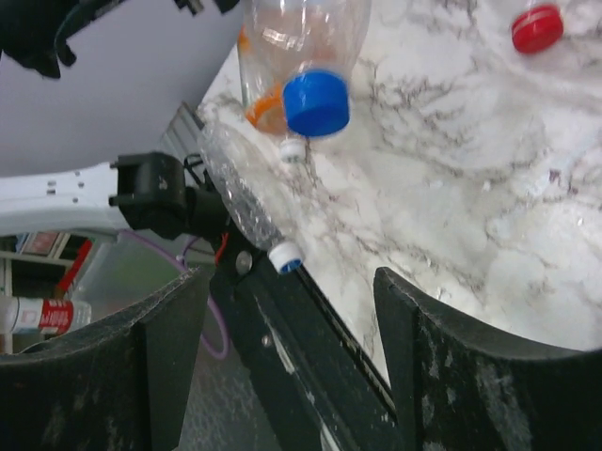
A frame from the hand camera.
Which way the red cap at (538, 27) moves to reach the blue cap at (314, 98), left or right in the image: left.
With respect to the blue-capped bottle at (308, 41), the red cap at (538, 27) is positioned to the right in the frame.
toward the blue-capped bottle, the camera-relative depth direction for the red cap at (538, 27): closer
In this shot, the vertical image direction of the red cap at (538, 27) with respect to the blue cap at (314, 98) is up.
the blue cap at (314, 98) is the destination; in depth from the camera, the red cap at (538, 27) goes closer
